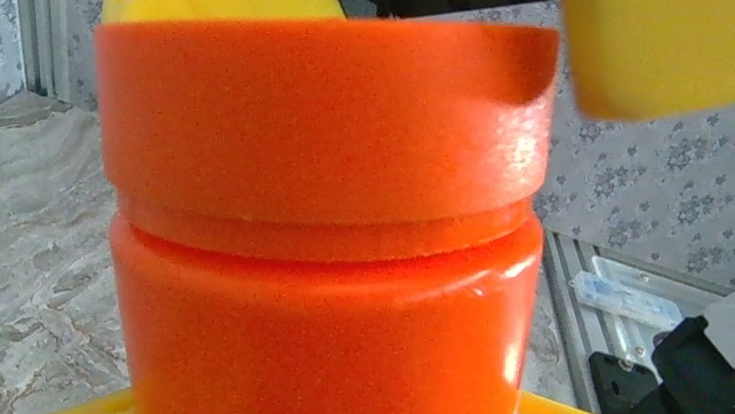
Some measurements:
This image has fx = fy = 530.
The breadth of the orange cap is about 1.8 cm.
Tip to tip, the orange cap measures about 4.2 cm.
